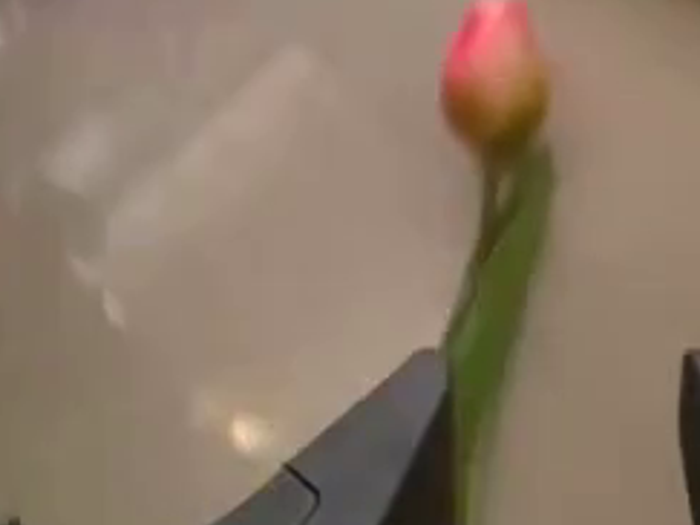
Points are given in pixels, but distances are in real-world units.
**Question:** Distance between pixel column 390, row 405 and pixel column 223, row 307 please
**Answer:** around 0.217 metres

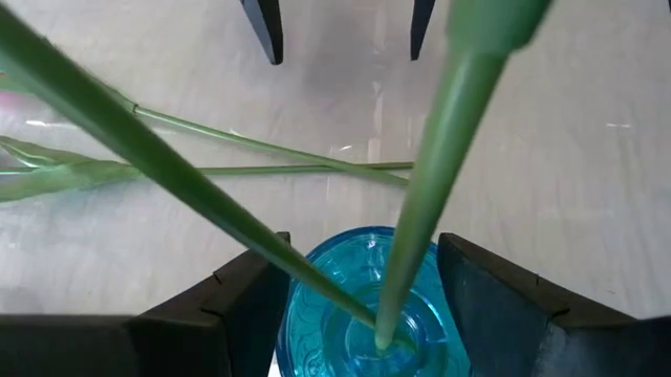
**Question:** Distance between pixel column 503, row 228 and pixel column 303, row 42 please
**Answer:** around 0.170 metres

